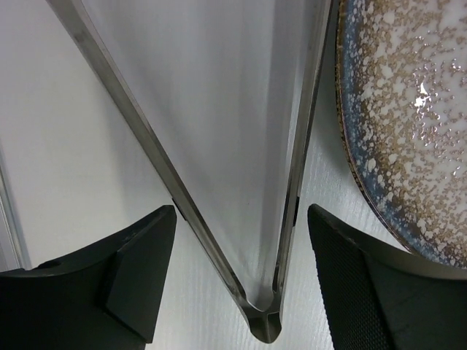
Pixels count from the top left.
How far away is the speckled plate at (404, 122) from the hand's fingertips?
Something like 0.091 meters.
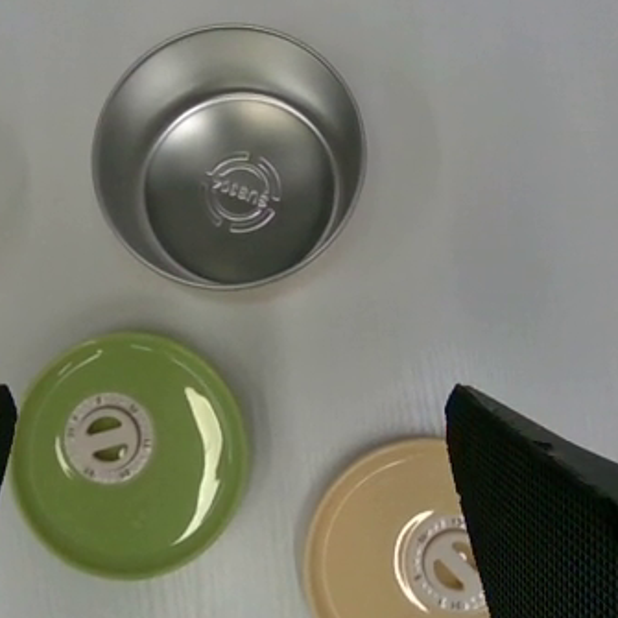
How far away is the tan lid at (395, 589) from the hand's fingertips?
Something like 0.222 meters.
